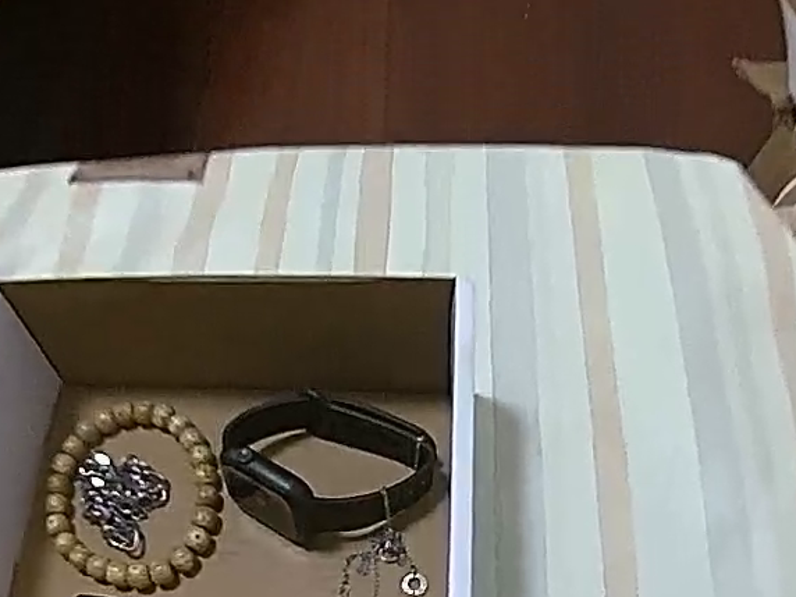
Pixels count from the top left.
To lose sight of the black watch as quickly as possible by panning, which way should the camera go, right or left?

right

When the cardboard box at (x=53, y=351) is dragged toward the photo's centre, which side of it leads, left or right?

right

